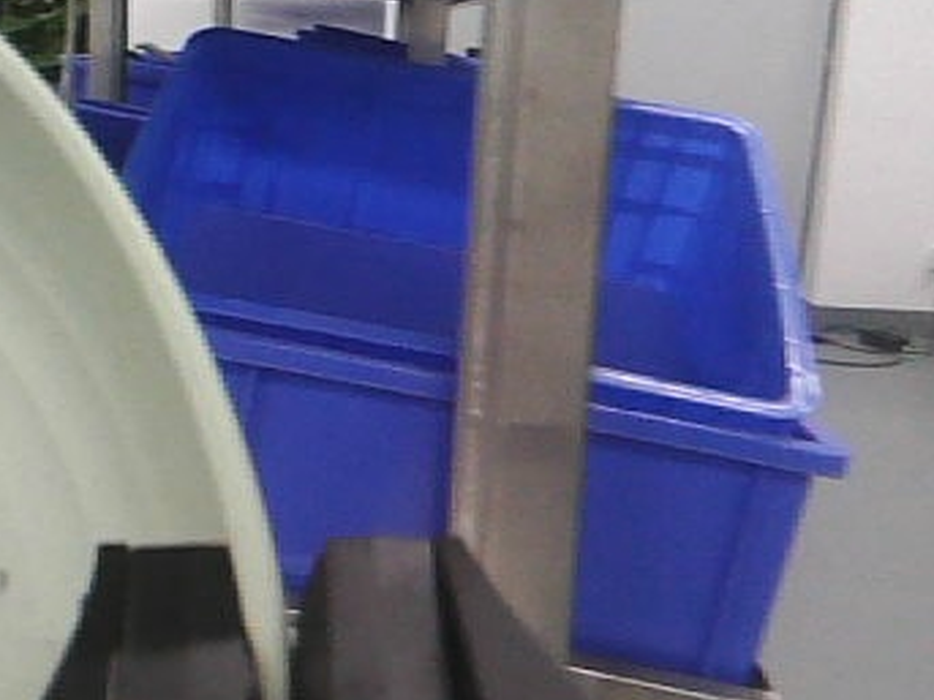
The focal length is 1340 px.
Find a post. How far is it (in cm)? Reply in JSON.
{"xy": [556, 123], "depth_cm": 65.9}
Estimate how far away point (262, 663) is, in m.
0.10
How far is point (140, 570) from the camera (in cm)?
11.1
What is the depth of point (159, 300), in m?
0.13
